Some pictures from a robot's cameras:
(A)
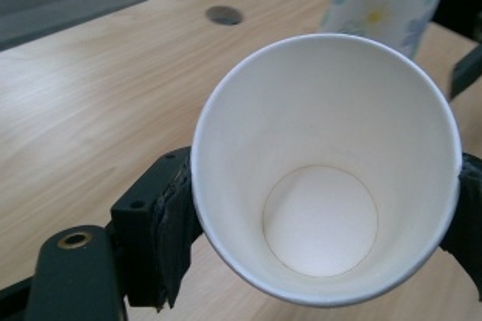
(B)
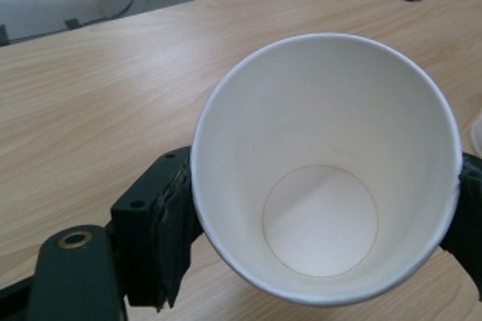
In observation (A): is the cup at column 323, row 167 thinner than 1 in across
No

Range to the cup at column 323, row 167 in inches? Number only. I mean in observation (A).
5.8

